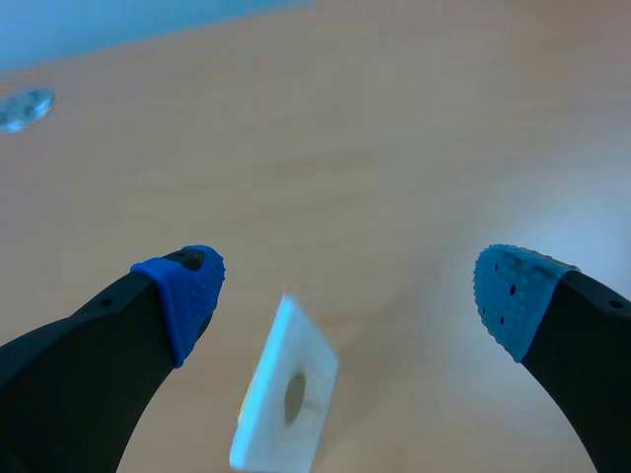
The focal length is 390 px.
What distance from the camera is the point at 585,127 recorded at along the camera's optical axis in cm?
27.1

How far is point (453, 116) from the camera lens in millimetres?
301

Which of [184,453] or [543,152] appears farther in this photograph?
[543,152]

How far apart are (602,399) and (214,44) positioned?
1.549ft

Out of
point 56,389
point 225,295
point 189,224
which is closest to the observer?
point 56,389

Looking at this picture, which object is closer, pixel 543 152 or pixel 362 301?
pixel 362 301

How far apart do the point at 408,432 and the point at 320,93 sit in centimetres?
28.2

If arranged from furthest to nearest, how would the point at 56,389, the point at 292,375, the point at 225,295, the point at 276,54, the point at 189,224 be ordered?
the point at 276,54, the point at 189,224, the point at 225,295, the point at 292,375, the point at 56,389

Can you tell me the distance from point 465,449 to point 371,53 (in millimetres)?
337

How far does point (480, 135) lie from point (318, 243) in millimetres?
146

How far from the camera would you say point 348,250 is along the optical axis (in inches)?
9.90

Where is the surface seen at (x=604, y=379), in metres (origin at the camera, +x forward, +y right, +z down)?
(0.077, 0.058, 0.027)

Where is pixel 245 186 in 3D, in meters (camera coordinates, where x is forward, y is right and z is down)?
(0.300, -0.056, -0.044)

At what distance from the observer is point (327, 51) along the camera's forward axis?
0.383 m

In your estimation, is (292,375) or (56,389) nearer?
(56,389)

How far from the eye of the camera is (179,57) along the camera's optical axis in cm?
43.2

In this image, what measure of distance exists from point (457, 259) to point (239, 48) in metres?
0.336

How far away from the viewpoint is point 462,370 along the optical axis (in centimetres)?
19.9

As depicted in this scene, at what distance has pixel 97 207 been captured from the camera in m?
0.322

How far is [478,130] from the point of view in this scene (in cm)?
28.8

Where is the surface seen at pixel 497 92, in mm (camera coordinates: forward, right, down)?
(307, 143, -122)

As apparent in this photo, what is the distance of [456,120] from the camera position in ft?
0.976

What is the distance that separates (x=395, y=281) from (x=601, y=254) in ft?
0.383
